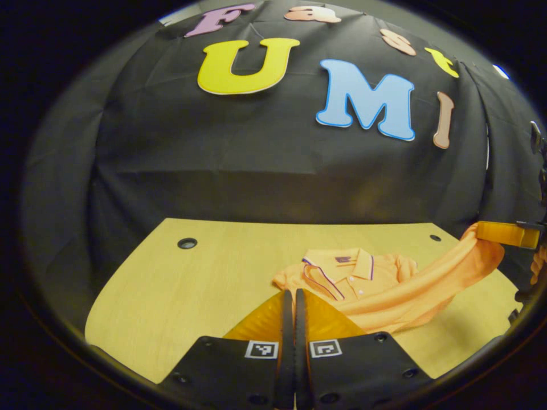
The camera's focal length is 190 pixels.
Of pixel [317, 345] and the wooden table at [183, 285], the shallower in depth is pixel [317, 345].
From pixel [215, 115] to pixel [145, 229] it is 62.9 cm.
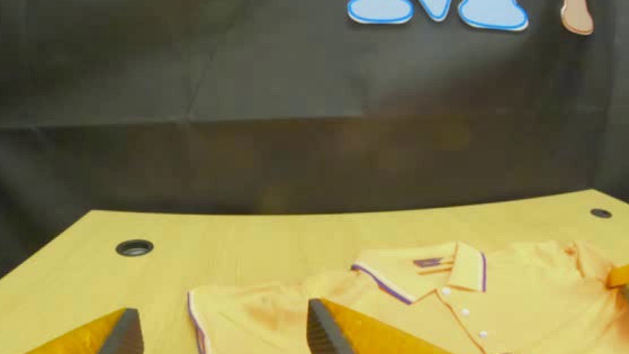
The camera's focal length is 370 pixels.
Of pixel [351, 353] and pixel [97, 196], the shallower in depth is pixel [351, 353].
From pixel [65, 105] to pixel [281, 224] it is 53.1 cm.
